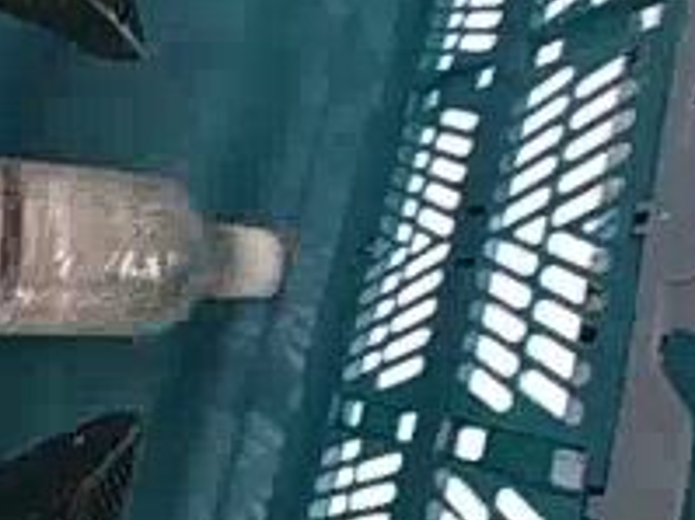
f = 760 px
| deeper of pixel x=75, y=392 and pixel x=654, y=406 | pixel x=75, y=392 |
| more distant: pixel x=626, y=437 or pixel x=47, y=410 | pixel x=47, y=410 |
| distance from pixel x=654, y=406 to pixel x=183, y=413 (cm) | 24 |
